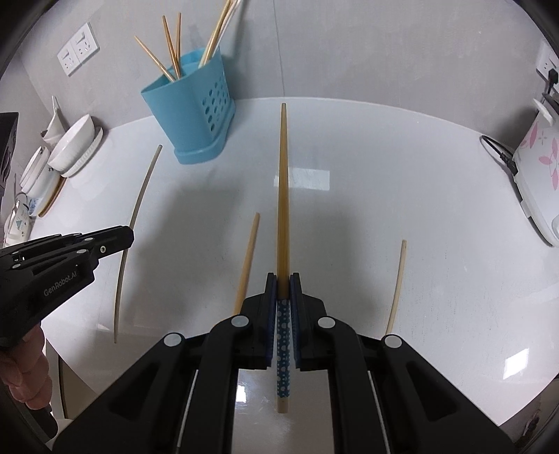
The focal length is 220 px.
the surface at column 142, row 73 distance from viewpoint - 28 centimeters.
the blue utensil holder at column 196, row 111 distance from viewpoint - 22 centimeters.
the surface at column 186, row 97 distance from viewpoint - 20 centimeters.
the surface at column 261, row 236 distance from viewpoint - 22 centimeters.
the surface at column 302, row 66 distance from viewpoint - 29 centimeters.
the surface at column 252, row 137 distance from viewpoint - 30 centimeters.
